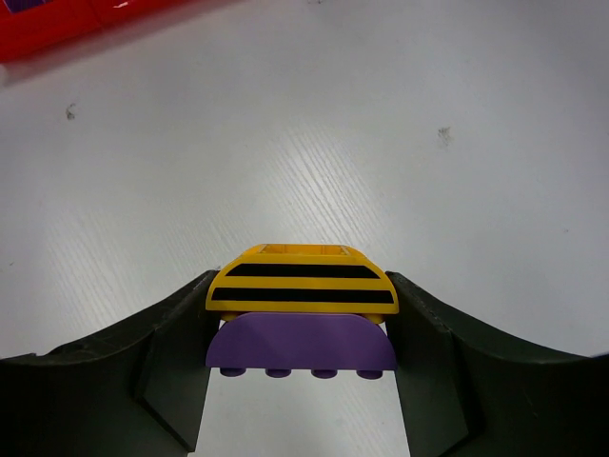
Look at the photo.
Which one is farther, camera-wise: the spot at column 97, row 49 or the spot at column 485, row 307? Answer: The spot at column 97, row 49 is the more distant one.
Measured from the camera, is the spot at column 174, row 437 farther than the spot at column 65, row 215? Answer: No
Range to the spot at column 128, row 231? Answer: The depth is 323 millimeters.
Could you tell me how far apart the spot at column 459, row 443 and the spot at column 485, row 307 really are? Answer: 276 millimeters or so.
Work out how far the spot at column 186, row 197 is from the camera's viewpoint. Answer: It's roughly 333 millimeters from the lens.
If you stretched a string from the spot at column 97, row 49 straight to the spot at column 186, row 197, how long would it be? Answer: The distance is about 184 millimeters.
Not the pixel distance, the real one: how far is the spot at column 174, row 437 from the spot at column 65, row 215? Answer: Estimated: 294 millimeters.
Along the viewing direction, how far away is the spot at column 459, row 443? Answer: 73 millimeters.
